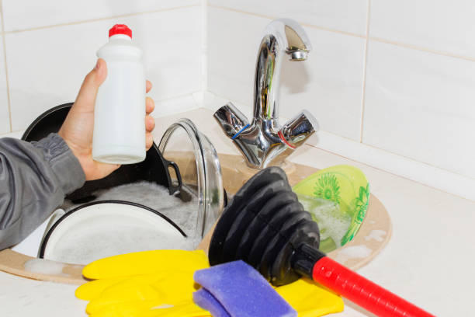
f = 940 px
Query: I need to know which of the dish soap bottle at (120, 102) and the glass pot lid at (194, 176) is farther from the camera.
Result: The glass pot lid
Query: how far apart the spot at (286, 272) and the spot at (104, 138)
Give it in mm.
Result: Roughly 314 millimeters
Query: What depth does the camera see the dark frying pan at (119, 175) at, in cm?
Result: Roughly 164.7 centimeters
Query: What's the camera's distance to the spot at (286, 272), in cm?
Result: Roughly 130.4 centimeters
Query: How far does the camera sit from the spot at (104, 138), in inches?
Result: Roughly 51.6 inches
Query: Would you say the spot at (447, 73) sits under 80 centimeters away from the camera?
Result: Nope
